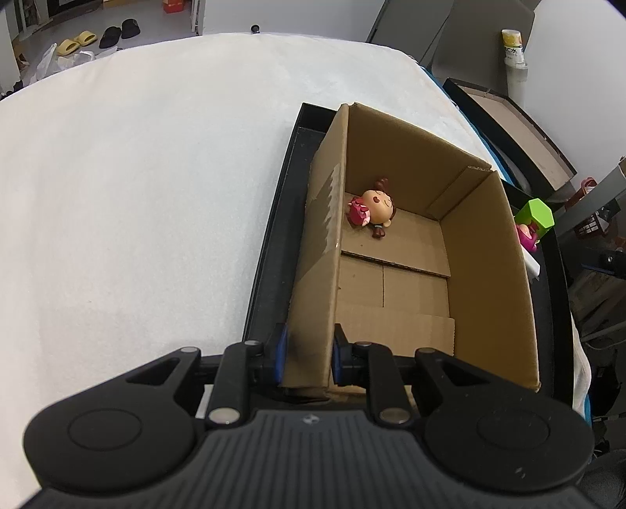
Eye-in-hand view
Depth of the black tray at x=274, y=251 from the viewer in inches? Tell me briefly. I'd say 9.3 in.
Depth of the small doll at x=372, y=208 from the viewer in inches? Tell me briefly. I'd say 9.4 in.
Depth of the point at x=91, y=148 from the viewer in inches? Tell me briefly. I'd say 9.3 in.
Depth of the open cardboard box at x=489, y=282 from the viewer in inches? Tell me briefly. I'd say 7.9 in.
Depth of the white cloth-covered table at x=137, y=196 from the viewer in inches? Tell me briefly. I'd say 9.0 in.
Depth of the point at x=382, y=141 from the viewer in inches? Tell me briefly. I'd say 8.3 in.
Could you estimate how far the point at x=479, y=352 is from the camera in inches? Tell me briefly. Depth: 7.6 in.
Need to know the nearer one: the point at x=439, y=284 or the point at x=172, y=241. Tell me briefly. Closer: the point at x=172, y=241
